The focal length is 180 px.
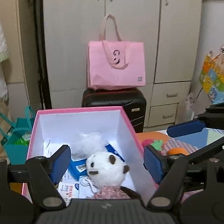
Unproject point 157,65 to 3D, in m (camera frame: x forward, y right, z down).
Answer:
(1.196, 0.314, -0.312)

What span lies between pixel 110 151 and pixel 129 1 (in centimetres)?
88.8

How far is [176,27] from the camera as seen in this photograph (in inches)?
42.54

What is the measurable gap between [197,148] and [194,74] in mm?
995

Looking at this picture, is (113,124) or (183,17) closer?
(113,124)

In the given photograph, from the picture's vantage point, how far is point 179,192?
0.064 meters

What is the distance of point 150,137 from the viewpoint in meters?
0.528

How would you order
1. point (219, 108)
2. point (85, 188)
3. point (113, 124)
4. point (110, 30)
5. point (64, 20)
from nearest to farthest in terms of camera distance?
point (219, 108), point (85, 188), point (113, 124), point (64, 20), point (110, 30)

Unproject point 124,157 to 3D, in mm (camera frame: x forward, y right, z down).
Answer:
(431, 30, 109)

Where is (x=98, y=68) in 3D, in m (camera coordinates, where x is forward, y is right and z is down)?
(0.975, -0.072, -0.232)

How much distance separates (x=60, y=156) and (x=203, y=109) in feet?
4.416

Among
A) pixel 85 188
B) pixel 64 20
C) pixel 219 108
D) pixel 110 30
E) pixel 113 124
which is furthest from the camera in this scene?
pixel 110 30

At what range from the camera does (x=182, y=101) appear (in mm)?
1385

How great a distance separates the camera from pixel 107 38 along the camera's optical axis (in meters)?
1.010

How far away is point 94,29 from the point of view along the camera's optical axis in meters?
0.970

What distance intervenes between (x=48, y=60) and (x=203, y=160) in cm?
101.6

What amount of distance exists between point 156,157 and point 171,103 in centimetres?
136.3

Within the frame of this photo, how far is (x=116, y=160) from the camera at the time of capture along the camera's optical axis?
0.345 metres

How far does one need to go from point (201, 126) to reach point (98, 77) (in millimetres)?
806

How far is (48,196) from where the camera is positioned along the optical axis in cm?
6.2

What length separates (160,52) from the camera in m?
1.150

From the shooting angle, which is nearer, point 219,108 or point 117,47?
point 219,108

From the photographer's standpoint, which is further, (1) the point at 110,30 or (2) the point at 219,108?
(1) the point at 110,30
